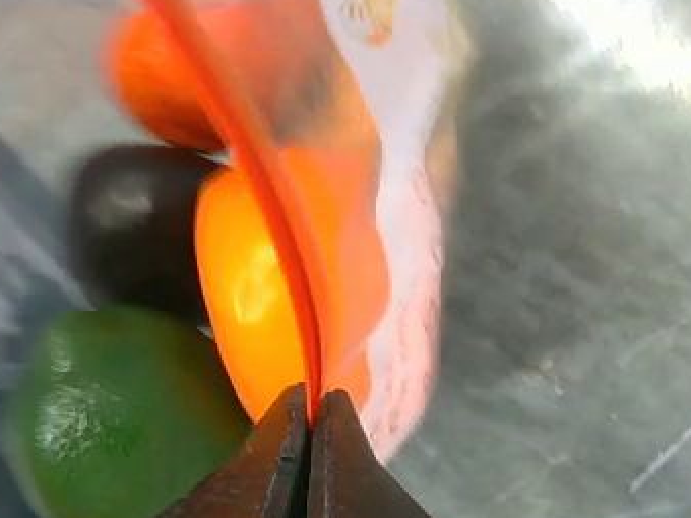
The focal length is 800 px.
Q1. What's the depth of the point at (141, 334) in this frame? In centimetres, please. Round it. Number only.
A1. 22

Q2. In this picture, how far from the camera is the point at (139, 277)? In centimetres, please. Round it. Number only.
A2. 24

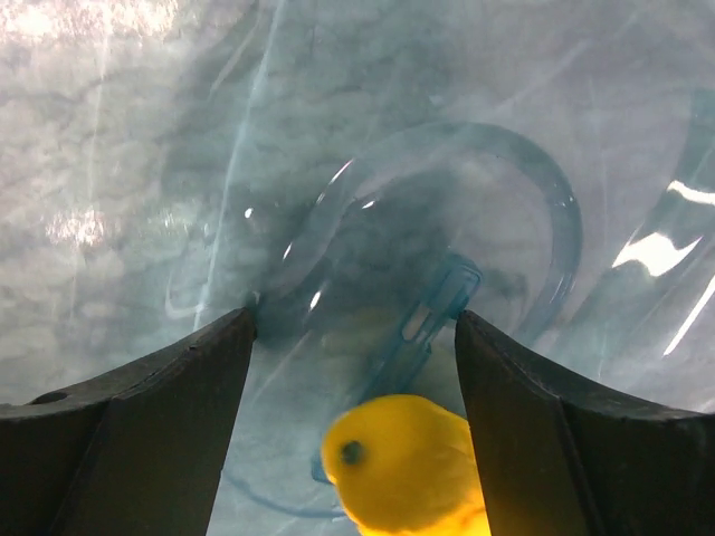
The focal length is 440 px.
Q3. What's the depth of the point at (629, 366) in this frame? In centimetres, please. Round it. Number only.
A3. 18

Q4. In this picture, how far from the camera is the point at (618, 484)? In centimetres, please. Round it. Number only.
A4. 6

